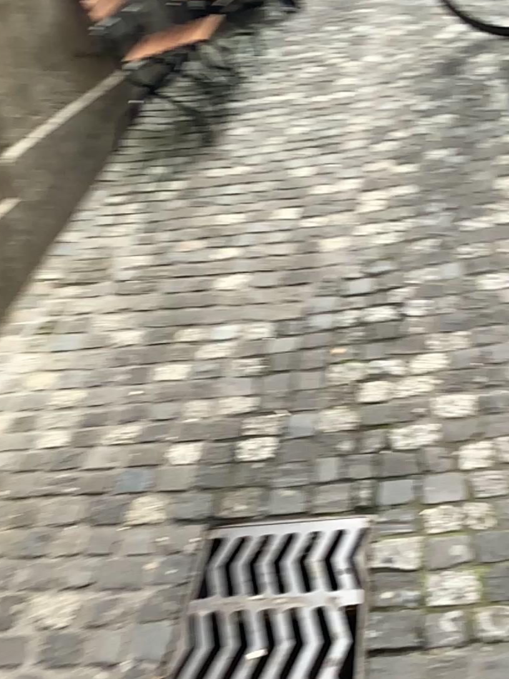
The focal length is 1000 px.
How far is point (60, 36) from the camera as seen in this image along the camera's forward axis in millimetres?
4324

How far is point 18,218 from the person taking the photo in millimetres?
3557

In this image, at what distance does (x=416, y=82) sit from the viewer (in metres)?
4.87

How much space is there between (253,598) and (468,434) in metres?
0.67

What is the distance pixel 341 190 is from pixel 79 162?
119 centimetres

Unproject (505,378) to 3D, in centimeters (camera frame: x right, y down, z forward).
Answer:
(63, 10, 253)

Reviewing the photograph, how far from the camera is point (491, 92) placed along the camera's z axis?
14.8 ft

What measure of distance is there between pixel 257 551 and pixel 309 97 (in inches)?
129

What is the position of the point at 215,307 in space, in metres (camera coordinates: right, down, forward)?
(-0.13, -0.10, 3.26)

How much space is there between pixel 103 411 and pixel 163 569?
28.7 inches

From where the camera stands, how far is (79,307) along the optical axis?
3.41 m

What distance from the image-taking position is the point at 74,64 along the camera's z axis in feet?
14.6

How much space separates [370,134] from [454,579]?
278 cm

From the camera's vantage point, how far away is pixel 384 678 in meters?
1.79

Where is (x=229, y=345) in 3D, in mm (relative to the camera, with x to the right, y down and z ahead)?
(-76, 18, 3017)

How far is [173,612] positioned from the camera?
207 cm

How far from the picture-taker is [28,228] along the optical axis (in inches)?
143
